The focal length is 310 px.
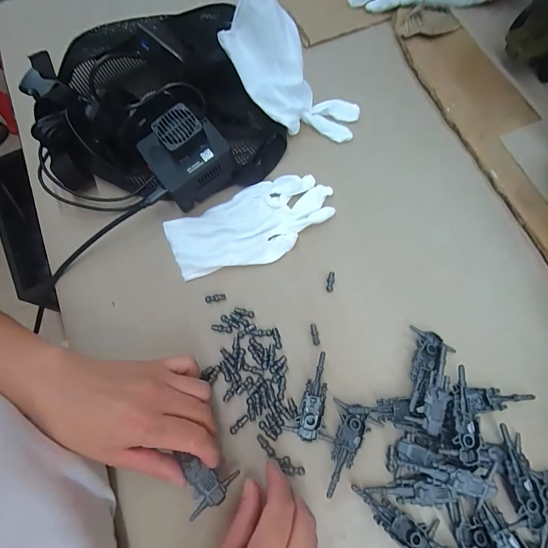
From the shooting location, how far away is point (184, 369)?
0.243 metres

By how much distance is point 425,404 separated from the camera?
0.272 meters

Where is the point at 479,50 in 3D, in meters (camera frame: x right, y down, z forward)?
(0.260, -0.285, 0.436)

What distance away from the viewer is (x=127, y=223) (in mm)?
321

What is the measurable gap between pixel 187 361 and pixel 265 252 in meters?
0.138

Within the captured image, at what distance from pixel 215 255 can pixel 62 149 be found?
0.194 metres

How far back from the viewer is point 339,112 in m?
0.389

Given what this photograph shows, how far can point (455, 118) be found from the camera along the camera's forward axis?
40.5 centimetres

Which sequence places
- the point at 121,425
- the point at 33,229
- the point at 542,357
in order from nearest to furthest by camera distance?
the point at 121,425
the point at 542,357
the point at 33,229

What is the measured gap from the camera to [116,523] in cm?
23.8

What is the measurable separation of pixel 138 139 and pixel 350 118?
246mm

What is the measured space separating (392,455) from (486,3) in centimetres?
60.9

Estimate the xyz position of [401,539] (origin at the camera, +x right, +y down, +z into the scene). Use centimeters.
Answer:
(10.3, 21.7, 24.4)

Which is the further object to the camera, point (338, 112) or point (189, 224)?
point (338, 112)

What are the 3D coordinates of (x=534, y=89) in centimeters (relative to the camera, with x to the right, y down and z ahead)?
(32.2, -22.8, 42.6)

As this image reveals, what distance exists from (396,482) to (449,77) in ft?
1.549

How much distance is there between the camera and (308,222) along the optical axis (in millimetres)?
334

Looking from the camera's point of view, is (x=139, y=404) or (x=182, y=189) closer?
(x=139, y=404)

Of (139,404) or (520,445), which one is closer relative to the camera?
(139,404)

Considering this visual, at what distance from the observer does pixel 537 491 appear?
0.262 meters

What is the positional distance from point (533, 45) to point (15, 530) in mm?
658

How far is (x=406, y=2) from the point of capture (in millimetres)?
480

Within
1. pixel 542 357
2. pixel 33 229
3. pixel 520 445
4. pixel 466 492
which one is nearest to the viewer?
pixel 466 492
